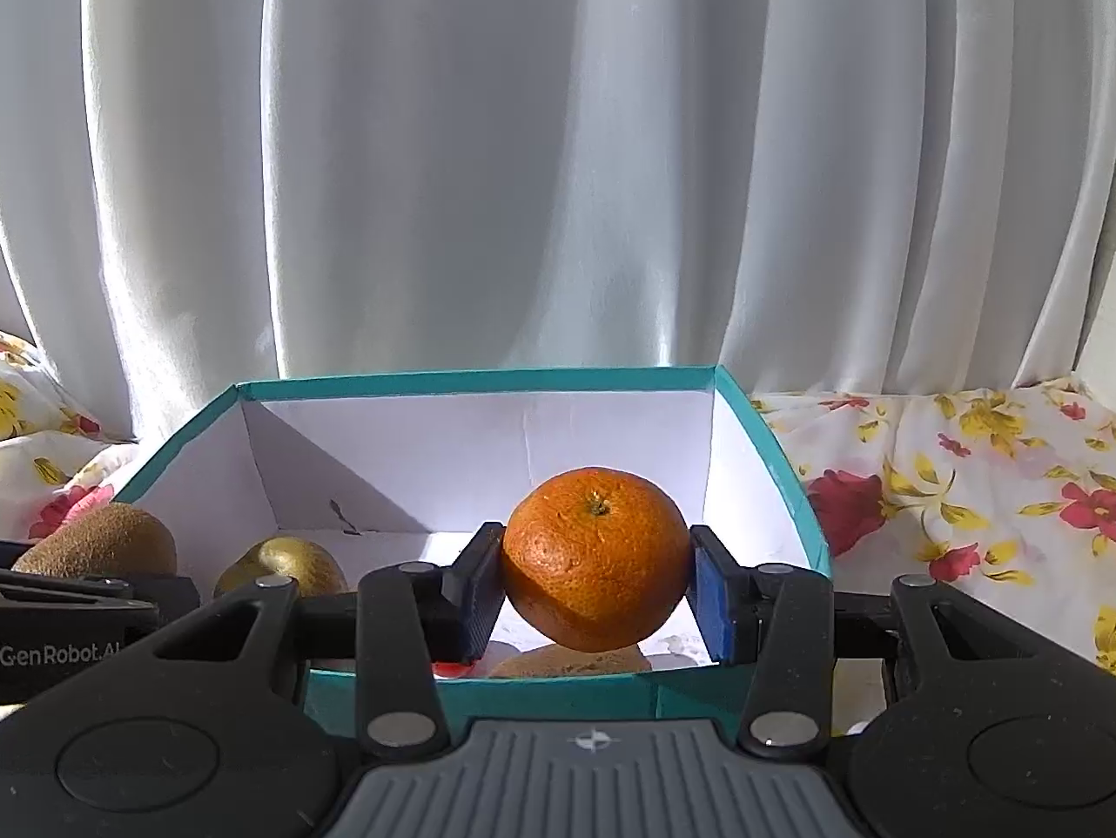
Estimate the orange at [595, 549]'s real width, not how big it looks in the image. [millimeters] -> Maybe 38 mm.
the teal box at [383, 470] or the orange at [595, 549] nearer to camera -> It looks like the orange is nearer.
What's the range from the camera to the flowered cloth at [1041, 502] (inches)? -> Roughly 15.1 in from the viewpoint.
